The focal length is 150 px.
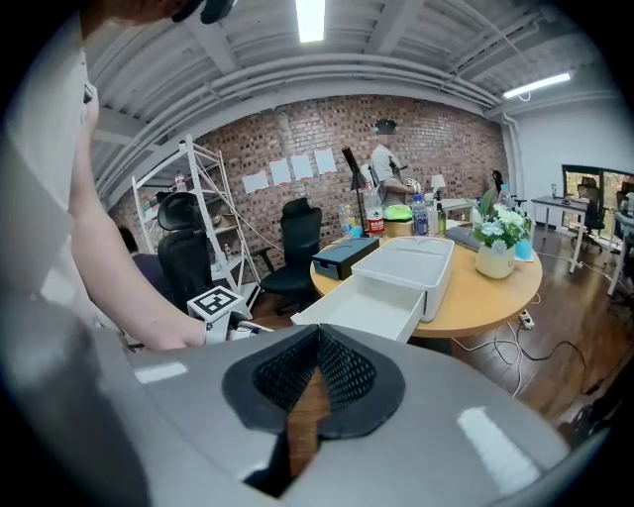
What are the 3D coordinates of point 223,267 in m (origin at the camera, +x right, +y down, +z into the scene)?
(-0.897, 0.153, 1.253)

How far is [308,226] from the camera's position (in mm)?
1459

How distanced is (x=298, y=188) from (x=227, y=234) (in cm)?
107.2

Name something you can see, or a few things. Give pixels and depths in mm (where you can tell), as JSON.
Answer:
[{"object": "drawer", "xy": [363, 303]}, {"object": "box", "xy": [421, 261], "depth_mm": 302}, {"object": "potted plant", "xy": [495, 243]}]

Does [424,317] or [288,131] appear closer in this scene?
[424,317]

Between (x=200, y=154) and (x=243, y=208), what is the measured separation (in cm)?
76.8

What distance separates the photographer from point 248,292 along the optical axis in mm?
1715

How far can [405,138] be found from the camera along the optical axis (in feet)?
4.987

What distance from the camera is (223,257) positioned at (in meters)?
1.246

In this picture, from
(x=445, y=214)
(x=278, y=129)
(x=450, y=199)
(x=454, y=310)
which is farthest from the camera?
(x=450, y=199)

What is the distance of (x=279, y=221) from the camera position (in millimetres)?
1775

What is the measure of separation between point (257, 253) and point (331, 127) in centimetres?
166.6

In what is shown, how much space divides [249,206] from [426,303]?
1.909 m

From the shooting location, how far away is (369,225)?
2.408ft

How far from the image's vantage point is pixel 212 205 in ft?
5.282

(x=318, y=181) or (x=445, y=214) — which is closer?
(x=445, y=214)

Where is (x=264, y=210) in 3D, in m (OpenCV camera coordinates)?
(-0.672, -0.499, 1.716)

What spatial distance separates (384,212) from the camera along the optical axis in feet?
2.383
